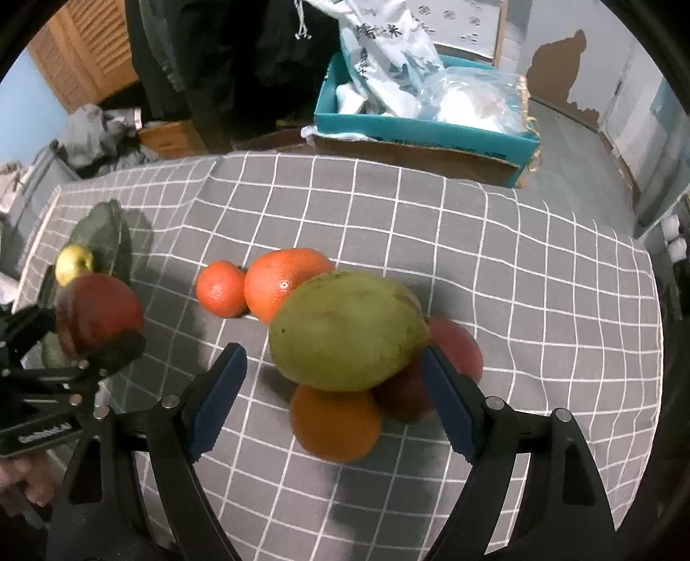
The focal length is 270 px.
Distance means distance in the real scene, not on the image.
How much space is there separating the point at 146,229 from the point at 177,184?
7.0cm

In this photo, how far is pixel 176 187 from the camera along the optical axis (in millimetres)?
271

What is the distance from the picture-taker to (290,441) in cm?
17.4

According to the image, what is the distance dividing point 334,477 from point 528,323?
0.204 m

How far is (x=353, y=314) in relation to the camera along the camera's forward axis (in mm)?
108

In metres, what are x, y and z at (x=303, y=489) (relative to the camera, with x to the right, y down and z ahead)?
(-0.023, 0.159, 0.155)

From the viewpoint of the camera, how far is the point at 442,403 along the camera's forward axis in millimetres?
86

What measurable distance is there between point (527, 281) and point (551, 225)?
0.069 m

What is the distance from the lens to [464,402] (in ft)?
0.235

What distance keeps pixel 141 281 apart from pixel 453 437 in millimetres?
293

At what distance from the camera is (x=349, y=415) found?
13.3cm

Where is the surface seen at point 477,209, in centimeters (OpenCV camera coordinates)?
(12.6, -6.1, 20.4)

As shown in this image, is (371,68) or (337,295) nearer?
(337,295)

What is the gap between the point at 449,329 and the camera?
14.6 cm

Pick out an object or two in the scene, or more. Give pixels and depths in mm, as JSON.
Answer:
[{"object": "grey checked cloth", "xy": [516, 280], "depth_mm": 197}, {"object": "green mango", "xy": [348, 330], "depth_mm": 106}, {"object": "larger orange", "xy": [283, 282], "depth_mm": 159}, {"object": "teal box", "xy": [422, 125], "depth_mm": 306}, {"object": "red fruit", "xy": [457, 349], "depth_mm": 135}]

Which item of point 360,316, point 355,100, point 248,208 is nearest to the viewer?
point 360,316

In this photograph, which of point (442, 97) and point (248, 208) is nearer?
point (248, 208)

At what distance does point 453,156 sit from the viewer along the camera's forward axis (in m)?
0.344
